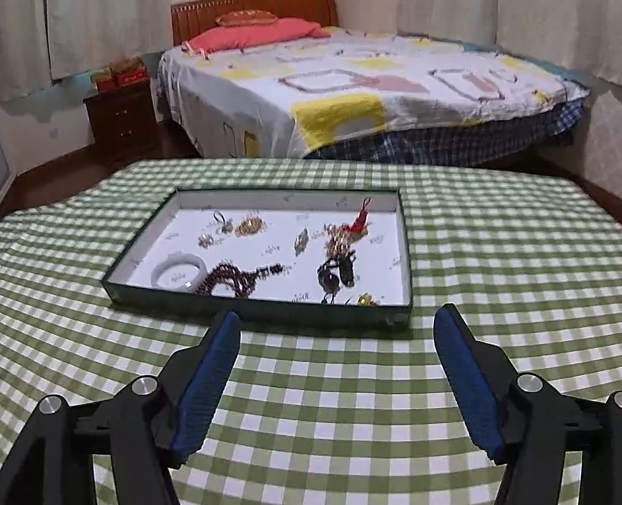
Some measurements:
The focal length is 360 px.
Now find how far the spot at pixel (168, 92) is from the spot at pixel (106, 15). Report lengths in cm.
approx. 82.7 cm
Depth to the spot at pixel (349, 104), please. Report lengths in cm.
approx. 70.2 cm
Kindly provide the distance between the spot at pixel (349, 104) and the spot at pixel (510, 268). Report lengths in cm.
approx. 49.6 cm
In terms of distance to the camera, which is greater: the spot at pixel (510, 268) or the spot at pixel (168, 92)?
the spot at pixel (168, 92)
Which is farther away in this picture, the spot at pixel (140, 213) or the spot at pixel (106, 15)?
the spot at pixel (106, 15)
